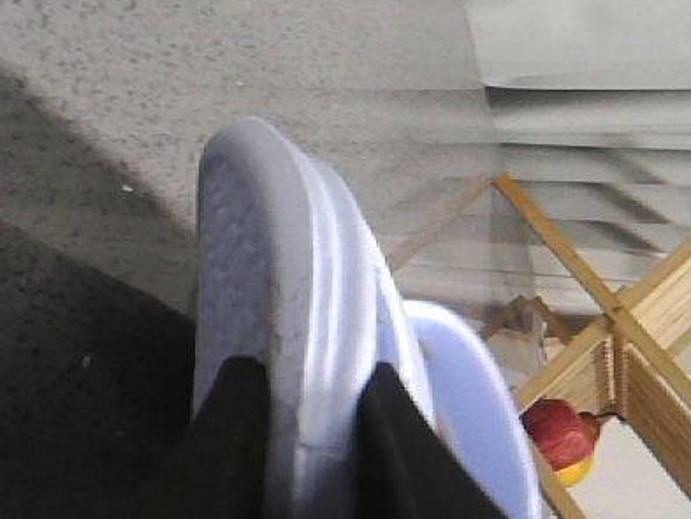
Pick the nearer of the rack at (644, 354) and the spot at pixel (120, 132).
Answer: spot at pixel (120, 132)
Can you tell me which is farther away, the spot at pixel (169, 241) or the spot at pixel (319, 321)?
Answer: spot at pixel (169, 241)
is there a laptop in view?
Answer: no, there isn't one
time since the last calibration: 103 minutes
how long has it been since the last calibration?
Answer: it's been 103 minutes.
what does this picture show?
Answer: it's a tilted close-up of a gripper at some pale blue dishware on a speckled grey surface, with a wooden slatted frame nearby.
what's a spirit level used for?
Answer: it's used to check whether a surface is perfectly horizontal or vertical.
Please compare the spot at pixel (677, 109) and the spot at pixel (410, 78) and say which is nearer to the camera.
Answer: spot at pixel (410, 78)
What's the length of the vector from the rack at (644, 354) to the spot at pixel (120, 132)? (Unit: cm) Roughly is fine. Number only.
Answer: 71
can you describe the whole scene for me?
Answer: two dark gripper fingers are up against a pale bluish-white piece of dishware on a grey speckled surface, with another light blue rounded piece just behind it. off to the right there's a wooden frame with crossed slats and something red and yellow that looks like fruit. the view is tilted and a bit blurry, with white slatted shapes in the background.
